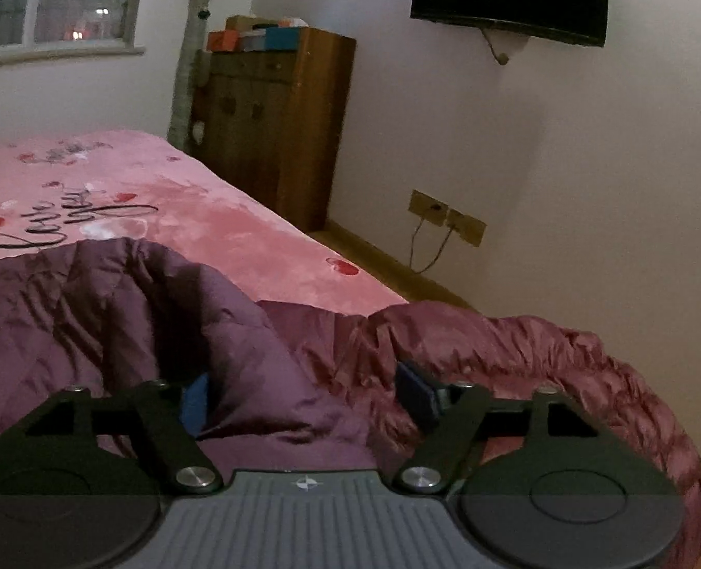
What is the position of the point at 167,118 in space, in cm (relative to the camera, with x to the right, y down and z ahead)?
(-106.6, -98.8, 195.0)

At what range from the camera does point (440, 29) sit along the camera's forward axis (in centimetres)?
119.1

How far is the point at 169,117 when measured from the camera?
77.02 inches

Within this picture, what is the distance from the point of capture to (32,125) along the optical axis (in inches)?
55.38

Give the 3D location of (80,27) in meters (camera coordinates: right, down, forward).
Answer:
(-1.441, -1.424, 1.360)

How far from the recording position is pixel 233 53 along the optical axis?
158.4cm

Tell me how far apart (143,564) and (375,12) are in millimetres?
1762

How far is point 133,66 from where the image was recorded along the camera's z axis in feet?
5.408

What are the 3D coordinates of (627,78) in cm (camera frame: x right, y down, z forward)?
(85.0, -62.7, 82.6)

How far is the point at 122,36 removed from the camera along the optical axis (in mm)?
1576

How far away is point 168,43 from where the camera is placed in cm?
170.9

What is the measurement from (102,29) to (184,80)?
619 millimetres

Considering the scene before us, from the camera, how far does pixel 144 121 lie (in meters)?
1.863

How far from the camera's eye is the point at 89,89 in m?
1.540
